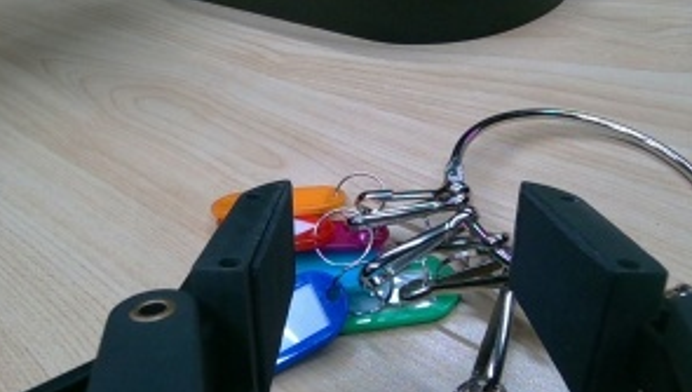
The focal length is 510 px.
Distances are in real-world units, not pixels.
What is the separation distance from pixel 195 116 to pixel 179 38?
0.278 ft

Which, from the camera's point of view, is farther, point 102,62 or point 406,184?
point 102,62

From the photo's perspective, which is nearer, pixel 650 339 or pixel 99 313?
pixel 650 339

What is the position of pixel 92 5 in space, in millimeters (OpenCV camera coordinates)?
(-173, -130, 356)

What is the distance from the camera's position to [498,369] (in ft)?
0.386

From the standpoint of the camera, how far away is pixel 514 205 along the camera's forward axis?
0.550ft

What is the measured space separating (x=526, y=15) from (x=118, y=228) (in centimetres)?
20.7

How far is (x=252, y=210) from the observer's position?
0.092 metres

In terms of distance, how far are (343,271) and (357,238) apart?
17mm

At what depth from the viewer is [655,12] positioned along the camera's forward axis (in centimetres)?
23.8

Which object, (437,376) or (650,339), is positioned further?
(437,376)

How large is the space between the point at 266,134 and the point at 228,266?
0.490ft

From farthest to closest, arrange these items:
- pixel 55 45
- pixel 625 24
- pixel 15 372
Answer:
1. pixel 55 45
2. pixel 625 24
3. pixel 15 372

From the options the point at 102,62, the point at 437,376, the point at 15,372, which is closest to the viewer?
the point at 437,376

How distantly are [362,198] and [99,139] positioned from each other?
0.141 metres

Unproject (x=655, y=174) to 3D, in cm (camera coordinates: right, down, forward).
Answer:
(10.4, -0.7, 16.7)

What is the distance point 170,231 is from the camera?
18.7cm

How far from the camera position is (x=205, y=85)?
0.257 m

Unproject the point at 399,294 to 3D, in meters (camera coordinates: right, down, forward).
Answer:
(0.015, 0.028, 0.143)

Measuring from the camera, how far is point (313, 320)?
0.451ft

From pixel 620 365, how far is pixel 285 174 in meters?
0.144

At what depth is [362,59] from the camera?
24.9 centimetres

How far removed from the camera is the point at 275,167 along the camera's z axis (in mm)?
202
